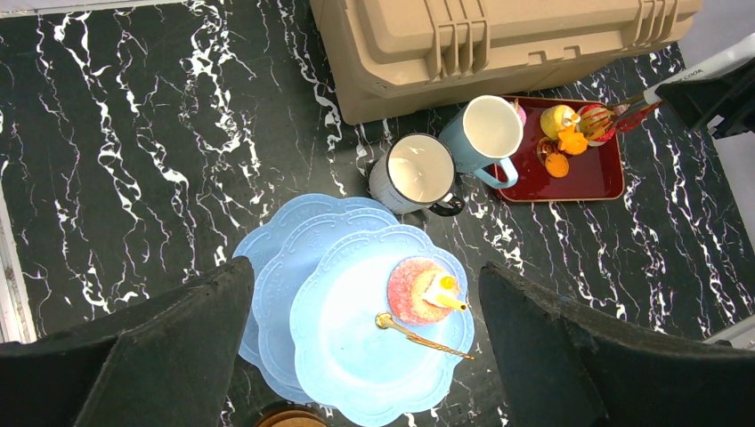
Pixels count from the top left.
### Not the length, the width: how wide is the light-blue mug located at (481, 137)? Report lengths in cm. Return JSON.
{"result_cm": 8.7}

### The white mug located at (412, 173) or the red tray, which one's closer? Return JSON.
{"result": "white mug"}

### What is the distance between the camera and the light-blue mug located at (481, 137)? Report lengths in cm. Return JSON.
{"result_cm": 47.2}

